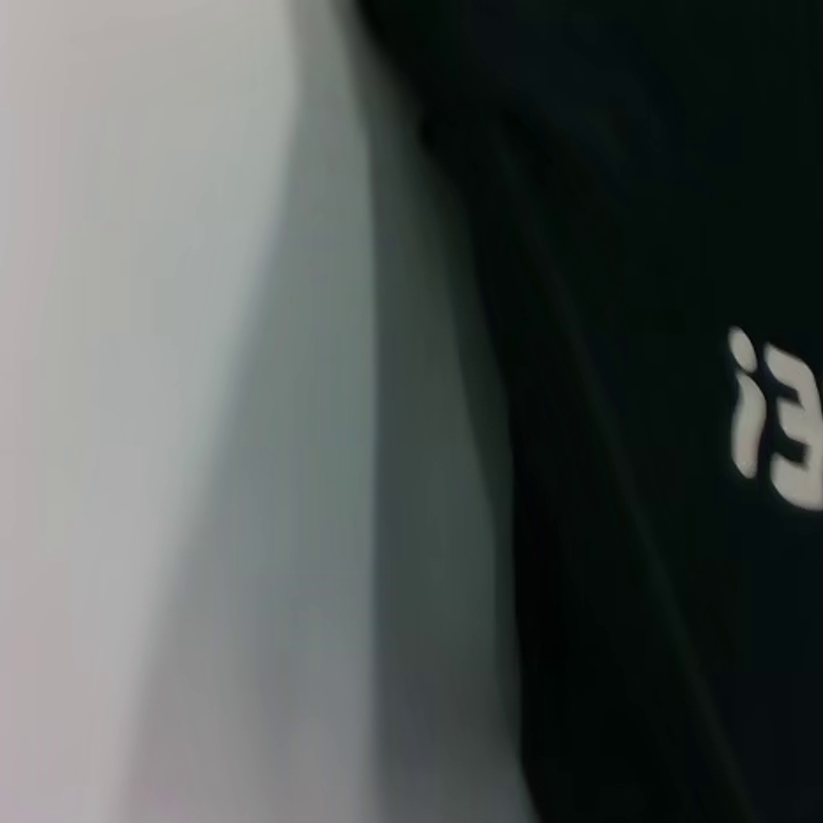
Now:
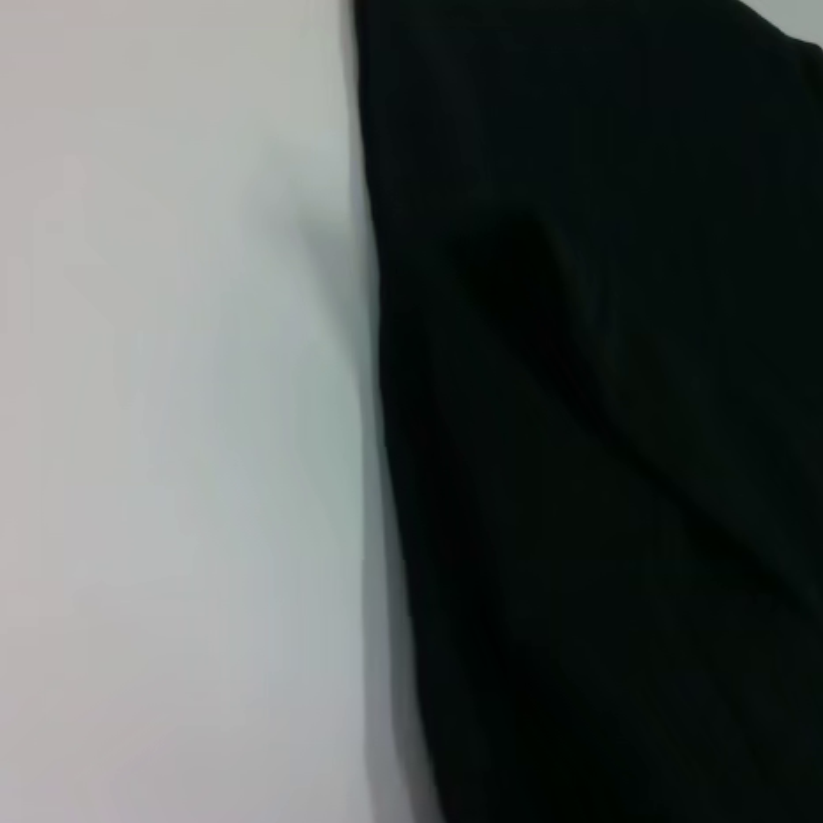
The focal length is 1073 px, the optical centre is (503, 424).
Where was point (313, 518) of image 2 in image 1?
[249, 71]
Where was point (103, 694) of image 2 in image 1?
[67, 176]
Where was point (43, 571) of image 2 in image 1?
[11, 59]
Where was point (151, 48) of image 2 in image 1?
out of view
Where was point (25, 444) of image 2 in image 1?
out of view
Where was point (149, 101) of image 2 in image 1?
out of view
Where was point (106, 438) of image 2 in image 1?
out of view
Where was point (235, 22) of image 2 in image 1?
out of view
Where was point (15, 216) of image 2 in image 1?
out of view
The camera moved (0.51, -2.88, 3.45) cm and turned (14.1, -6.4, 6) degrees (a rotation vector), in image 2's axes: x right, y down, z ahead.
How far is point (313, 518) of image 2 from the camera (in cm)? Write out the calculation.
In image 1: (249, 71)
Lens distortion: small
With the camera's turn undone = (249, 71) rotated by (-14.1, 6.4, -6) degrees = (362, 371)
Parallax in y = 371 − 518 = -147 px
Pixels from centre = 371 − 424 = -53 px
Depth = (focal length × move down − pixels from centre × move ahead) ÷ parallax = (1073 × (-2.88) − (-53) × 3.45) ÷ (-147) = (-3090.24 − (-182.85)) ÷ (-147) = -2907.39 ÷ (-147) = 19.8 cm
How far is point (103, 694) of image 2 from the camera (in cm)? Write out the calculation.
In image 1: (67, 176)
Lens distortion: small
With the camera's turn undone = (67, 176) rotated by (-14.1, 6.4, -6) degrees = (200, 486)
Parallax in y = 486 − 694 = -208 px
Pixels from centre = 486 − 424 = 62 px
Depth = (focal length × move down − pixels from centre × move ahead) ÷ parallax = (1073 × (-2.88) − 62 × 3.45) ÷ (-208) = (-3090.24 − 213.9) ÷ (-208) = -3304.14 ÷ (-208) = 15.9 cm
